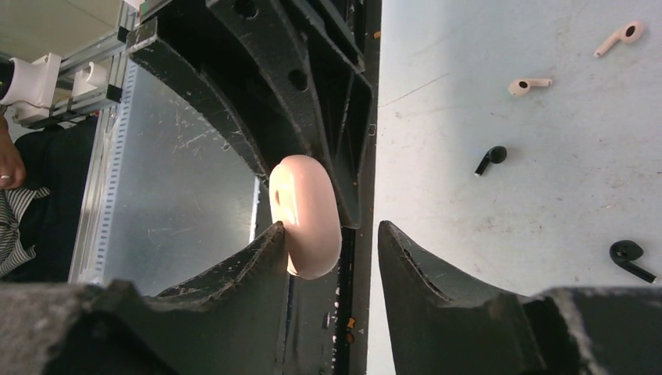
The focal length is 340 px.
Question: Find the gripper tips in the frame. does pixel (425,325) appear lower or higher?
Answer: lower

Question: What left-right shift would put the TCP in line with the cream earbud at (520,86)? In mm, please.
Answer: right: 160

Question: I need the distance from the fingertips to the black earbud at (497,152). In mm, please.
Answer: 198

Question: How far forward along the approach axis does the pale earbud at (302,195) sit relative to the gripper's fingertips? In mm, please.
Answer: 7

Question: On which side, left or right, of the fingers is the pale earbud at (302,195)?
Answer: left

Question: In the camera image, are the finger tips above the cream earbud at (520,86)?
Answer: no

